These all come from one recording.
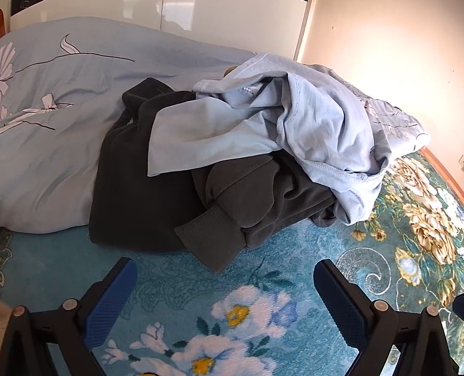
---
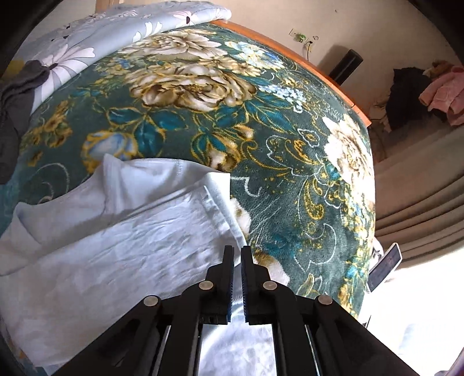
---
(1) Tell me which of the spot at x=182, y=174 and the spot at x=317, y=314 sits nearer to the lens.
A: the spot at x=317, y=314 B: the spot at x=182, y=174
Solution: A
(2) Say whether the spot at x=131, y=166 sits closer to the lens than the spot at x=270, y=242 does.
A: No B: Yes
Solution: B
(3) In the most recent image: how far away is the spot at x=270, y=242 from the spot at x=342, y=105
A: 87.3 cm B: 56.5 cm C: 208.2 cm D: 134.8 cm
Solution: B
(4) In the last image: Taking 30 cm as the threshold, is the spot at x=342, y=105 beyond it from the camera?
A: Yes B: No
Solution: A
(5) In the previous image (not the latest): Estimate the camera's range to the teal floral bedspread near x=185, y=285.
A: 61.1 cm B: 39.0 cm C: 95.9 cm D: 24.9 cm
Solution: D
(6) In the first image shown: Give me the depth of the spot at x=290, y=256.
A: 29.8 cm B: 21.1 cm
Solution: A
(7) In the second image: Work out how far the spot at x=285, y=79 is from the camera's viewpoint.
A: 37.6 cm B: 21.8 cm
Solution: A
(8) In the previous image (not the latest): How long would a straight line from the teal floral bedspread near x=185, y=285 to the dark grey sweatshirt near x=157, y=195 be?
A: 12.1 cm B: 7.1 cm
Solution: A
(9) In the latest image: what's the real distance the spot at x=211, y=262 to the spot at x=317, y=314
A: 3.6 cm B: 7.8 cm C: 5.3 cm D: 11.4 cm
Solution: D
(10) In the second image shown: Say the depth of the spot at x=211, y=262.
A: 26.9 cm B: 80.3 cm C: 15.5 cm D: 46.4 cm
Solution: C
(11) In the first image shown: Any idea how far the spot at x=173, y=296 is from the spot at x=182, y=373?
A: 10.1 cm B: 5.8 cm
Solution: A
